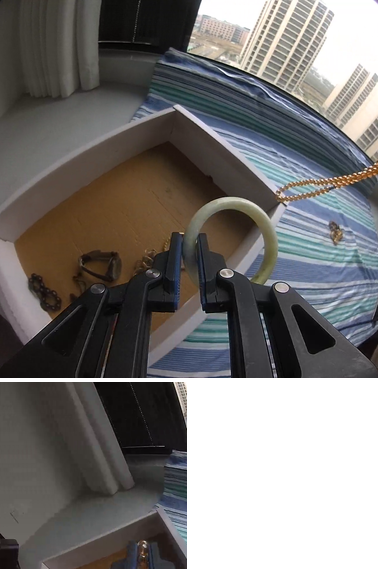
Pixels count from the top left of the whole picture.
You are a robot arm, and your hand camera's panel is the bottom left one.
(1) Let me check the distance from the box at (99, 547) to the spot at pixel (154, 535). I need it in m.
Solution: About 0.184 m
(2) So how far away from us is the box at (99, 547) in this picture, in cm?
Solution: About 52.5 cm
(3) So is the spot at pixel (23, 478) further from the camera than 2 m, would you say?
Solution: Nope
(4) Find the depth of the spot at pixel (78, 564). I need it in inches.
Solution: About 21.3 in
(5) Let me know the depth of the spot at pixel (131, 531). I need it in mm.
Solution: About 506 mm
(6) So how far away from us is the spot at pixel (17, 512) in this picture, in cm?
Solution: About 94.6 cm
